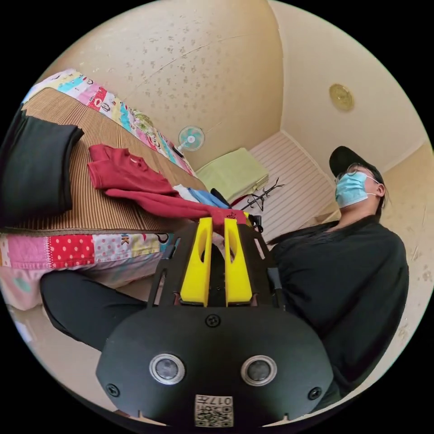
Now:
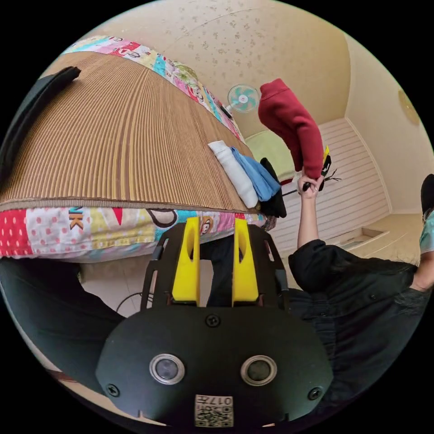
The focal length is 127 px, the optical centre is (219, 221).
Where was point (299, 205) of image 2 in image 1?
hidden
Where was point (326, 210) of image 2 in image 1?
[278, 215]
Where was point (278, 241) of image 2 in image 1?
hidden
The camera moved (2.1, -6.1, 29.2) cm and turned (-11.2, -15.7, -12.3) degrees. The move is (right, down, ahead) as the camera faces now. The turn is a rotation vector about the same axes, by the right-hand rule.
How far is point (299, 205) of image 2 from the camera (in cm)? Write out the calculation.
Same point in image 1: hidden, so can't triangulate
Depth by eye ≈ 227.0 cm
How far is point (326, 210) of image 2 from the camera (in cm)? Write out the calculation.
Same point in image 1: (278, 215)
Lens distortion: too large to triangulate
Depth by eye ≈ 198.1 cm
